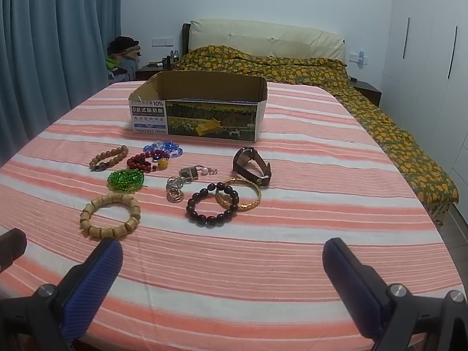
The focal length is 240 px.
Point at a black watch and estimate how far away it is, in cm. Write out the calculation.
Location: (246, 154)
Edge pixels: (235, 154), (270, 177)
Apparent size = √((270 - 235)² + (177 - 154)²) = 42 px
Physical size ≈ 6.9 cm
Distance from the camera = focal length × physical size / apparent size = 240 × 6.9 / 42 = 39.4 cm
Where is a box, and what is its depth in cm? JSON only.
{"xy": [209, 104], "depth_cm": 45.9}
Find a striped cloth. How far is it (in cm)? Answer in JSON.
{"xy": [238, 299], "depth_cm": 22.2}
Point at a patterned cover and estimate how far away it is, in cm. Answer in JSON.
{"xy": [429, 181], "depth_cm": 83.8}
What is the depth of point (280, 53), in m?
2.22
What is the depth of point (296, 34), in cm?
213.9
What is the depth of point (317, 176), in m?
0.40
